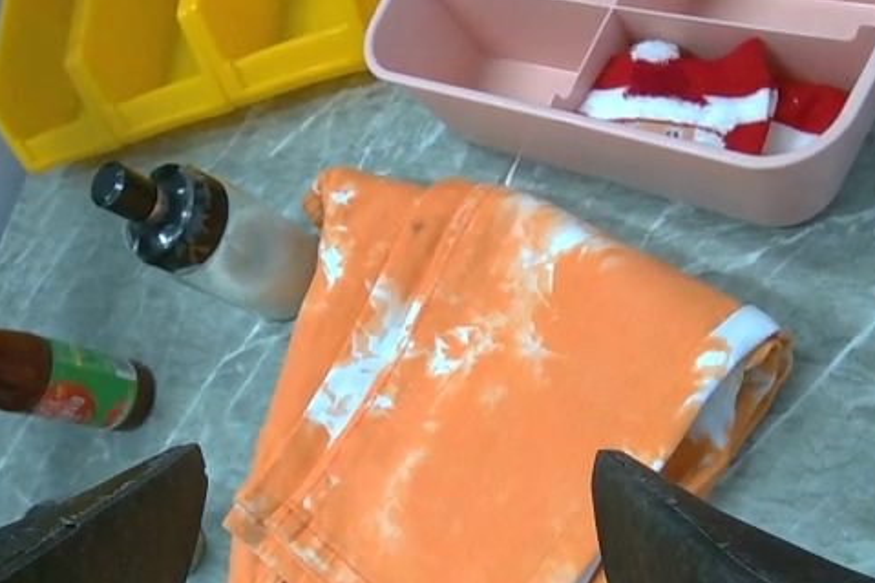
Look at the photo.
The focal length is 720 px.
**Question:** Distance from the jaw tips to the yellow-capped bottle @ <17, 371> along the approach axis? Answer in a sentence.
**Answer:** The approach depth from the fingertips to the yellow-capped bottle @ <17, 371> is about 19.8 cm.

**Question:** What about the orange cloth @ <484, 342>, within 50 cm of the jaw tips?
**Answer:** Yep.

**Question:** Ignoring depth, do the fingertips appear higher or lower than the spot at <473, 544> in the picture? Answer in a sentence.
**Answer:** In the picture, the fingertips appear higher than the spot at <473, 544>.

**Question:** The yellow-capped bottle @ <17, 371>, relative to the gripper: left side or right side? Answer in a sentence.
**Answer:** Relative to my fingers, the yellow-capped bottle @ <17, 371> is on my left.

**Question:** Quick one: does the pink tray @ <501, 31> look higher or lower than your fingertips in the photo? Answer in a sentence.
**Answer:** In the photo, the pink tray @ <501, 31> appears higher than the fingertips.

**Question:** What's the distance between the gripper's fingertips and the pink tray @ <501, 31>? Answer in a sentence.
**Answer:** Right now, the pink tray is 32.4 cm from the gripper tips.

